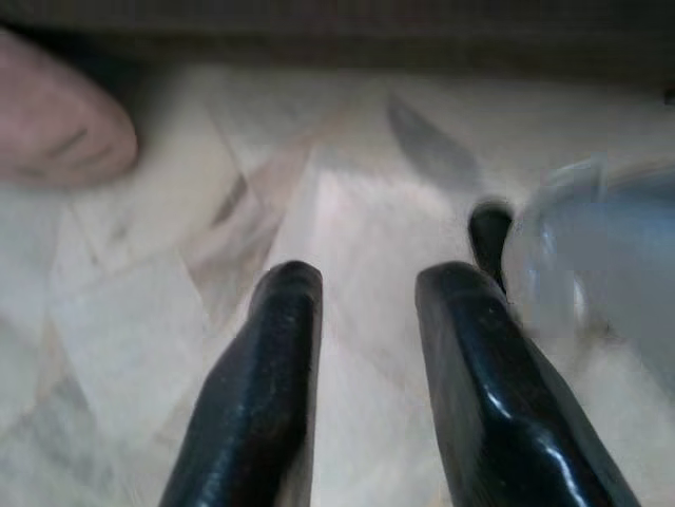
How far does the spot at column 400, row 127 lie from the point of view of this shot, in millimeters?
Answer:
Approx. 629 mm.
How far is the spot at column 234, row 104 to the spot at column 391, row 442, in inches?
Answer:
Approx. 23.5 in.
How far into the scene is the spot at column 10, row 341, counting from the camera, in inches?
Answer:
Approx. 31.6 in.
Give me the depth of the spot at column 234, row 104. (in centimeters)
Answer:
Approx. 72.8 cm.
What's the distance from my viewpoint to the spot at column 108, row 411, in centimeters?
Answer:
Approx. 72.9 cm.
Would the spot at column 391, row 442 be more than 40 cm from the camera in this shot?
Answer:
Yes.
